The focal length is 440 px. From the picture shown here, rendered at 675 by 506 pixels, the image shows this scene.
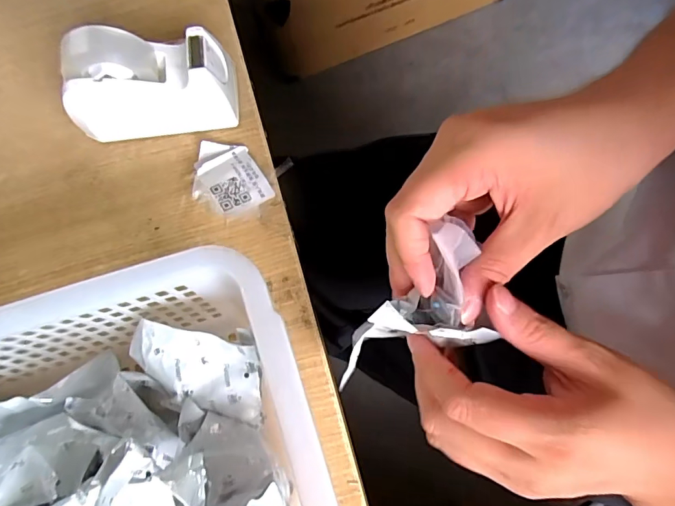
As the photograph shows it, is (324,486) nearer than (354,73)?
Yes

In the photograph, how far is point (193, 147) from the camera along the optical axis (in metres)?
0.337

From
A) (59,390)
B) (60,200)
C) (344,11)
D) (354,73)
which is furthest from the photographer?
(354,73)

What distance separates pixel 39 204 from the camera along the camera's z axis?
0.333m

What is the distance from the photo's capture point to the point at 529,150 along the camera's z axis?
7.81 inches

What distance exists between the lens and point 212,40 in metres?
0.299

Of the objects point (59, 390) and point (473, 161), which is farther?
point (59, 390)

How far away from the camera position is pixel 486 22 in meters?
1.420

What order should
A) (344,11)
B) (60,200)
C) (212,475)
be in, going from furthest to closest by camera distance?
(344,11) > (60,200) > (212,475)

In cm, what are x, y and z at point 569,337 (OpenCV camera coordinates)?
(12.2, 4.4, 23.2)

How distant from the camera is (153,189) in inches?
13.05

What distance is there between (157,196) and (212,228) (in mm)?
50

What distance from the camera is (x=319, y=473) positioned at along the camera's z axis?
0.215 meters

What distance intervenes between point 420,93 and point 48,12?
1.082m

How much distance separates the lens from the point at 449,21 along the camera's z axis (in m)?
1.401

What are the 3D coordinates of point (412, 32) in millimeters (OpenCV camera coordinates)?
(231, -682, 1364)

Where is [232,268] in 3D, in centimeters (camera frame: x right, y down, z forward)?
(-5.5, 0.8, 23.1)

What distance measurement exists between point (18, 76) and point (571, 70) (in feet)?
4.679

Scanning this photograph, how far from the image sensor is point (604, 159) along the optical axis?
205mm

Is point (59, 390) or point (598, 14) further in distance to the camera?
point (598, 14)

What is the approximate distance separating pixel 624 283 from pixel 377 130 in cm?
91.6

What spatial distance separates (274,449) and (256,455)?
0.065ft

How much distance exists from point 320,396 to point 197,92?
0.226m
